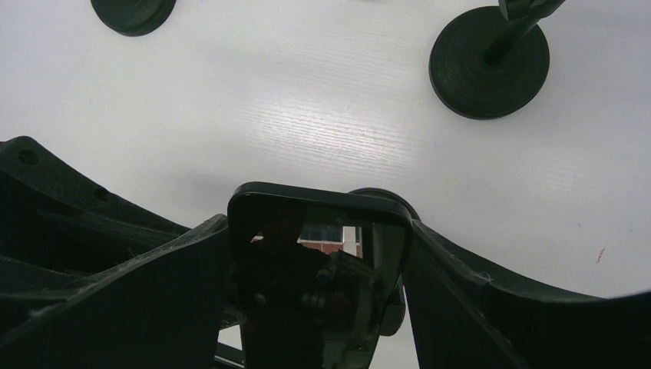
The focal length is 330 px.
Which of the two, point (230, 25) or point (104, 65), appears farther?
point (104, 65)

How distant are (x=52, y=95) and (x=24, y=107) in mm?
46

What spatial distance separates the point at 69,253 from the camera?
158 millimetres

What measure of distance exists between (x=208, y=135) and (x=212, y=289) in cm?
30.5

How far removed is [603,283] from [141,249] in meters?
0.402

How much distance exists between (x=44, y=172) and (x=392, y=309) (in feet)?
0.538

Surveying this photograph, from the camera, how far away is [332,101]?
0.365 m

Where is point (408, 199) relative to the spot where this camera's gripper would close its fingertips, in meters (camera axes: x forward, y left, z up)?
(0.203, -0.093, 0.001)

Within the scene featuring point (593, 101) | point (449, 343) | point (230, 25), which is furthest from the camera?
point (230, 25)

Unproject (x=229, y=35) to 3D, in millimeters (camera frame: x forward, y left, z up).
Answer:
(386, 109, 172)

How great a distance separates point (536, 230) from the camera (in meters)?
0.331

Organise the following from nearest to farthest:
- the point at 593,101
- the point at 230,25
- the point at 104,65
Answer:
1. the point at 593,101
2. the point at 230,25
3. the point at 104,65

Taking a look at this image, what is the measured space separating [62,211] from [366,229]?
13.6cm

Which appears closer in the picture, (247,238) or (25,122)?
(247,238)

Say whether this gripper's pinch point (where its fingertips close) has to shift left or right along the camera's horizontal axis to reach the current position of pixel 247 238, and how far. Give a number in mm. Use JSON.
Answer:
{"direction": "left", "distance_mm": 27}

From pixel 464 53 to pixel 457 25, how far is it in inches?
1.18

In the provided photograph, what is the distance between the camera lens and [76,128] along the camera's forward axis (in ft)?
1.381

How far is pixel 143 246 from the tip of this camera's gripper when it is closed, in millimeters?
84

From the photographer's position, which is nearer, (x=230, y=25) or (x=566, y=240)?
(x=566, y=240)

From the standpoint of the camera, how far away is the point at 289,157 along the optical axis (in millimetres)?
374

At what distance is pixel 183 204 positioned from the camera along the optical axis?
39.5 centimetres

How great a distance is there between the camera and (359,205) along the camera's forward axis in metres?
0.118

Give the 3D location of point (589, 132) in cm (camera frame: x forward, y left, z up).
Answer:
(32.2, -26.3, 4.9)

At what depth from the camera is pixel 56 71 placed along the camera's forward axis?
1.398 feet

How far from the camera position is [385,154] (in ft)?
1.167

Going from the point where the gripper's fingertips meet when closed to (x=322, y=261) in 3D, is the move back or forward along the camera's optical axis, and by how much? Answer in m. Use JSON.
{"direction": "back", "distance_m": 0.019}

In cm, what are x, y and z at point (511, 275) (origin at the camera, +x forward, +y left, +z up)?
(8.5, -4.9, -2.4)
